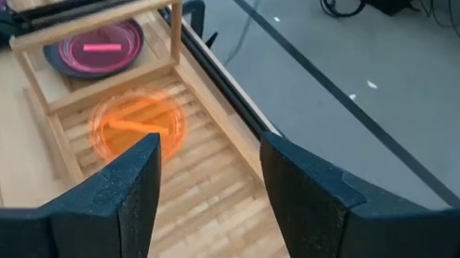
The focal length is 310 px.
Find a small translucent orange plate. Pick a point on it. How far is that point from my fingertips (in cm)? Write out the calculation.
Where the fingertips would meet: at (214, 142), depth ~ 10.9 cm
Small translucent orange plate: at (137, 123), depth ~ 52.3 cm
Forward = object depth - fingertip depth = 52.3 - 10.9 = 41.4 cm
Right of the fingertips ~ -9.1 cm
Down from the fingertips ~ 3.9 cm
Straight-line distance = sqrt(forward**2 + right**2 + down**2) = sqrt(41.4**2 + (-9.1)**2 + 3.9**2) = 42.6 cm
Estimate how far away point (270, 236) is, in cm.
41.9
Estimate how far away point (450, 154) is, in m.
1.557
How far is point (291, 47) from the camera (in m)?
2.015
